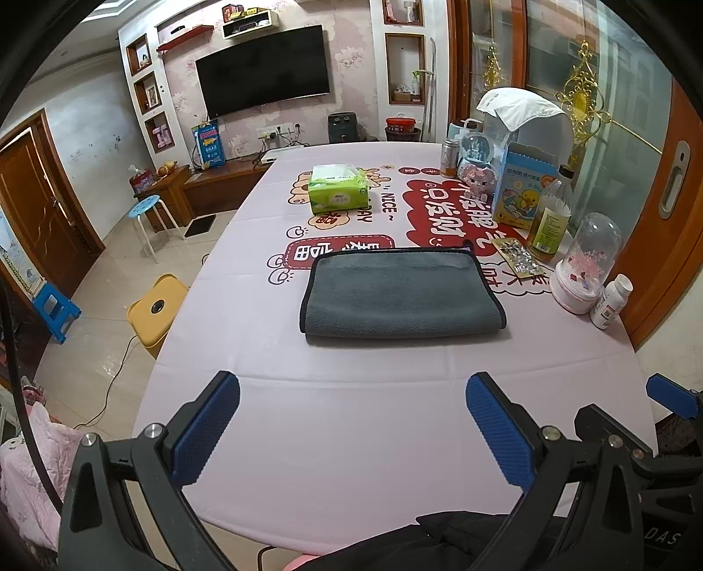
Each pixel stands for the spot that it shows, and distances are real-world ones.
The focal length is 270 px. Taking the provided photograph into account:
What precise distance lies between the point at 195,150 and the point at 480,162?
8.371ft

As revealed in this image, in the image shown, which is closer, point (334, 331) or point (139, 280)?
point (334, 331)

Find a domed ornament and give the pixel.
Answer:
[586, 268]

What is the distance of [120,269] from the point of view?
188.7 centimetres

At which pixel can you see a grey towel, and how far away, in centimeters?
[397,294], 41.2 centimeters

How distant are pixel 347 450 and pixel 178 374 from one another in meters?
0.290

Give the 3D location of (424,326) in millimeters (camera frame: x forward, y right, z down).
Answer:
(363, 102, 40)

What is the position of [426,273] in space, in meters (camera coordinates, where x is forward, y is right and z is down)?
(0.441, 0.129, -0.040)

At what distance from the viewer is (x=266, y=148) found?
2094 millimetres

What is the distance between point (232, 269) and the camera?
1.672 ft

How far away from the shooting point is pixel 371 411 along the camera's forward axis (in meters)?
0.312

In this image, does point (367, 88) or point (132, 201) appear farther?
point (132, 201)

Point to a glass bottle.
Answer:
(551, 215)

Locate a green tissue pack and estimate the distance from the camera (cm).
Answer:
(338, 188), 56.4 cm

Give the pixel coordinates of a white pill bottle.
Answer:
[610, 301]

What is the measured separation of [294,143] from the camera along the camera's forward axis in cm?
207.4

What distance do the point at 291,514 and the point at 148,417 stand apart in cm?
27.1

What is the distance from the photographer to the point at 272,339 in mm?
394

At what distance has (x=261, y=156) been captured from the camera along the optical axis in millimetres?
2078

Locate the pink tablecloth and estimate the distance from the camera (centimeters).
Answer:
[351, 417], 30.9 centimeters

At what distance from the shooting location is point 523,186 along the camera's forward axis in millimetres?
455

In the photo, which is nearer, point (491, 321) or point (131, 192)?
point (491, 321)

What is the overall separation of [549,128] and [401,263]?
22.50 inches
